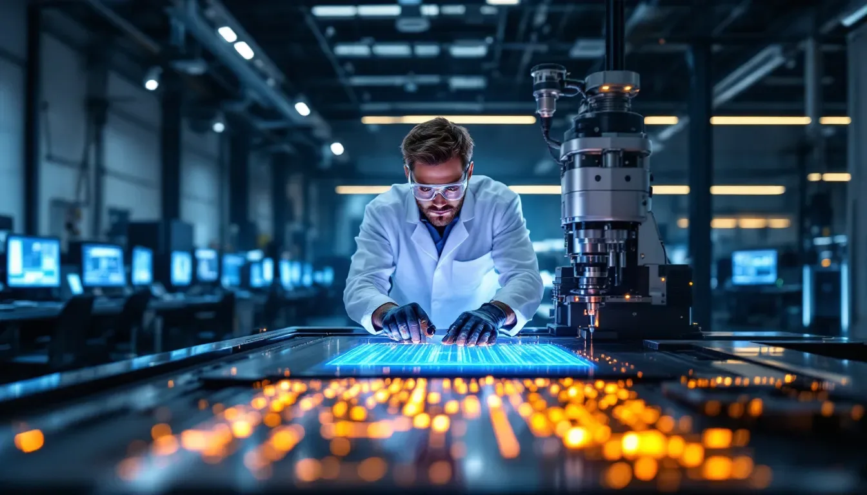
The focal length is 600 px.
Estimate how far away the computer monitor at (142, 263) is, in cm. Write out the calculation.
Edge pixels: (141, 246), (141, 285)
Actual span ≈ 37.4 cm
Apparent span = 285 - 246 = 39 px
Distance = focal length * actual span / apparent span = 600 * 37.4 / 39 = 575.4 cm
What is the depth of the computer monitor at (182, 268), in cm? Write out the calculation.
Edge pixels: (181, 250), (181, 286)
Actual span ≈ 39.5 cm
Apparent span = 286 - 250 = 36 px
Distance = focal length * actual span / apparent span = 600 * 39.5 / 36 = 658.3 cm
